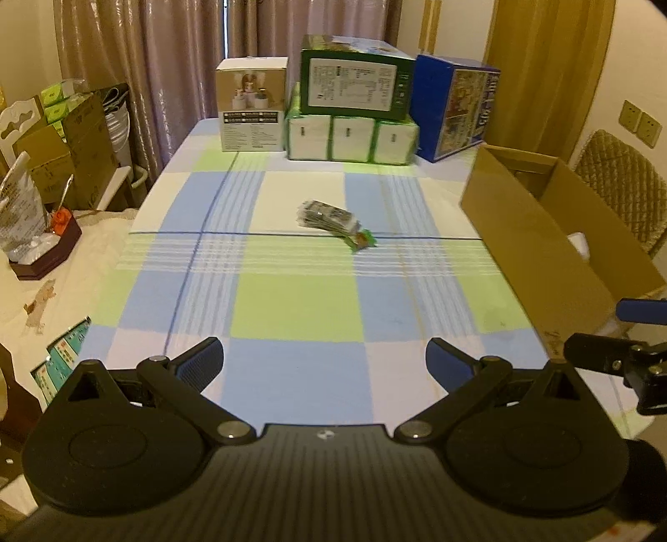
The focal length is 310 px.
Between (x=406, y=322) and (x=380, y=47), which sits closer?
(x=406, y=322)

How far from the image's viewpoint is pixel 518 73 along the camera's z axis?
0.642m

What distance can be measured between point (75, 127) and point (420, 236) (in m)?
1.178

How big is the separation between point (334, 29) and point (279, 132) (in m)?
1.058

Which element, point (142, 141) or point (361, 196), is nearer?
point (361, 196)

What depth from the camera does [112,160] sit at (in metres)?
1.136

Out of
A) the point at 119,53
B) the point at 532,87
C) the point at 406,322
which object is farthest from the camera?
the point at 119,53

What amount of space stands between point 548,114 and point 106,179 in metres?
1.718

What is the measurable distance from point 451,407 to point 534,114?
1.053 m

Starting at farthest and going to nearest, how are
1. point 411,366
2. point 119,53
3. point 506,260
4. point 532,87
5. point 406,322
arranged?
point 119,53
point 532,87
point 506,260
point 406,322
point 411,366

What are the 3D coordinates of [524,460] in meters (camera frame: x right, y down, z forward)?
(0.039, 0.038, 0.043)

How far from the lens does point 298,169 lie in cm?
57.3

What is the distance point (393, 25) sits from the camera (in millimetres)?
1164

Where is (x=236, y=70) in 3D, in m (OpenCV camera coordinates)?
(-0.164, -0.359, 0.479)

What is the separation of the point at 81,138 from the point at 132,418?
4.157 ft

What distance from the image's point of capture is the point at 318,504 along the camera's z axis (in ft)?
0.133

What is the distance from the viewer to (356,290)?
1.272ft

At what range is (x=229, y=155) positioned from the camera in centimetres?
59.6

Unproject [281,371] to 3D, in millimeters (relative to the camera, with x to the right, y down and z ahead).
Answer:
(-45, 109, 305)

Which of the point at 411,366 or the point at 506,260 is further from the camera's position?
the point at 506,260

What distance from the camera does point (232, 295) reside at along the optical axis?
36.7cm

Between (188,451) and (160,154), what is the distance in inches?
73.47

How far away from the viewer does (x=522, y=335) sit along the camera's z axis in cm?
34.7
